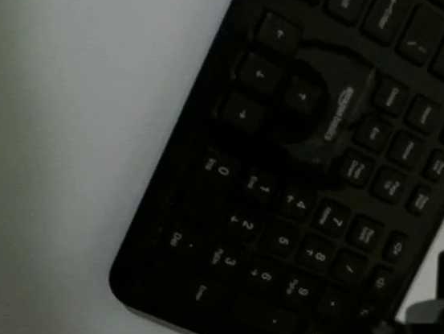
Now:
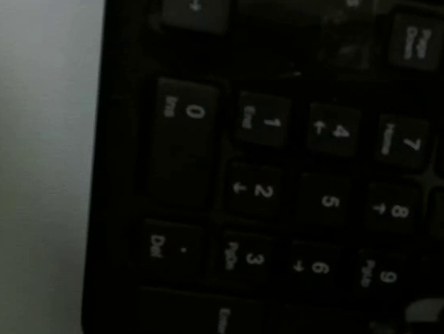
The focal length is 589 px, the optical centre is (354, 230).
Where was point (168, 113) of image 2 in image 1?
[207, 167]
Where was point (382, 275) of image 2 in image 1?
[300, 290]
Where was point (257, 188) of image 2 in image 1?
[244, 222]
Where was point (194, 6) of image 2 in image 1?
[241, 115]
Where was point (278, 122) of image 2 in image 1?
[268, 190]
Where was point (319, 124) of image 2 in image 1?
[290, 197]
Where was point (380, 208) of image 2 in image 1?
[310, 252]
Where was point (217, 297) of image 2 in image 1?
[201, 278]
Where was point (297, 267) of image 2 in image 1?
[253, 272]
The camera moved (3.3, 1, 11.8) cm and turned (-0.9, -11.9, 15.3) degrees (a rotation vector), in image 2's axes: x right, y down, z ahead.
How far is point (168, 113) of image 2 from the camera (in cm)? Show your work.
In image 1: (207, 167)
Lens distortion: small
With the camera's turn undone = (207, 167) rotated by (0.9, 11.9, -15.3) degrees = (319, 184)
Disparity in x = 319 - 168 = 151 px
Pixels from centre = 319 - 354 = -35 px
Depth = (focal length * move right - pixels from centre * move ahead) / disparity = (589 * 3.3 - (-35) * 11.8) / 151 = (1943.7 - (-413)) / 151 = 2356.7 / 151 = 15.6 cm
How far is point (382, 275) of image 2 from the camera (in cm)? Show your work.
In image 1: (300, 290)
Lens distortion: small
With the camera's turn undone = (300, 290) rotated by (0.9, 11.9, -15.3) degrees = (438, 277)
Disparity in x = 438 - 382 = 56 px
Pixels from centre = 438 - 354 = 84 px
Depth = (focal length * move right - pixels from centre * move ahead) / disparity = (589 * 3.3 - 84 * 11.8) / 56 = (1943.7 - 991.2) / 56 = 952.5 / 56 = 17.0 cm
